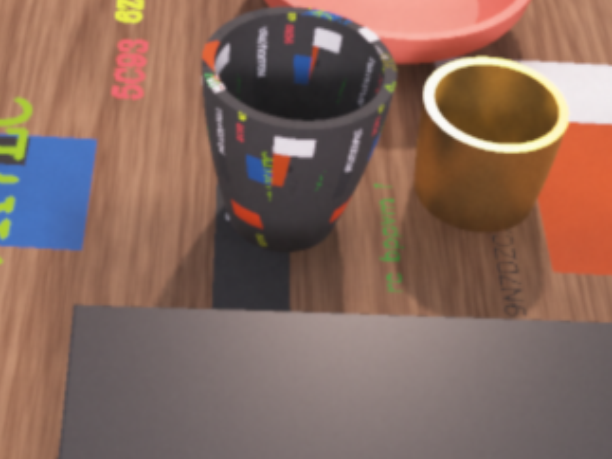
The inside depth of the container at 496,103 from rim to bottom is 1.3in.
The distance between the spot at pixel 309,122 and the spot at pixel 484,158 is 2.4in.
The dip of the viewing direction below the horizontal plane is 45 deg.
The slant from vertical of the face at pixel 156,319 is 90 deg.
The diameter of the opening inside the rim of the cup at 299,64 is 1.8in.
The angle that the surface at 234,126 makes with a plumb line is 4 deg.
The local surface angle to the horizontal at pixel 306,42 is 85 deg.
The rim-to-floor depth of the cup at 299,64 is 2.1in.
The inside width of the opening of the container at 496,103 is 1.4in.
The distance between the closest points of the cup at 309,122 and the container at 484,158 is 0.6in.
